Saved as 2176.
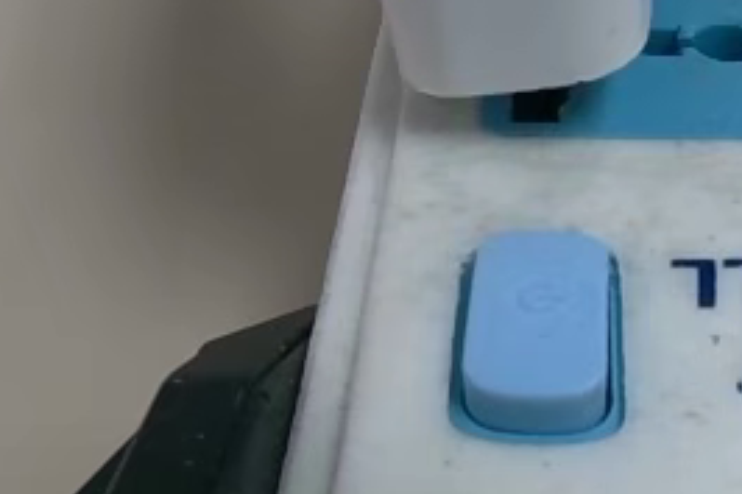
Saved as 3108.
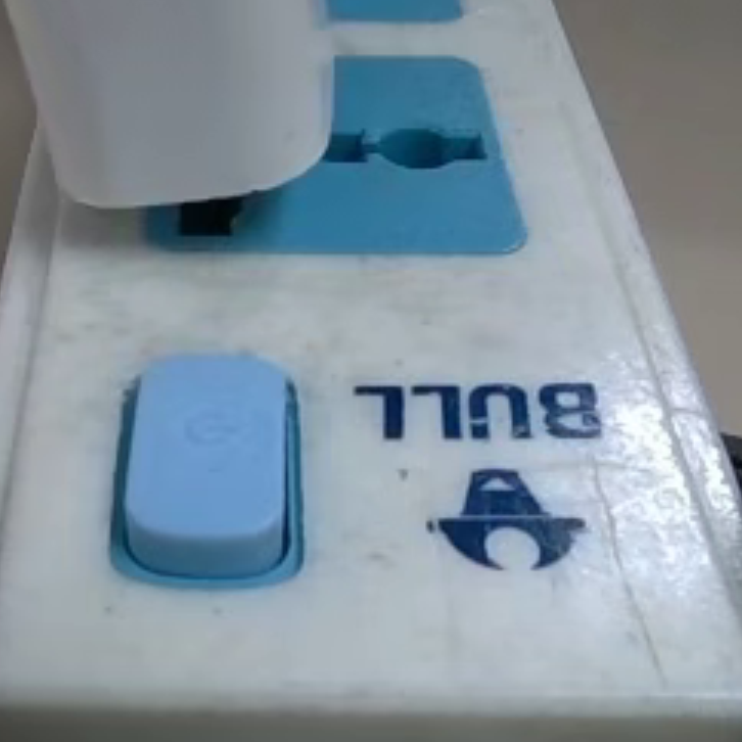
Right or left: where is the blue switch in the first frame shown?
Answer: Right.
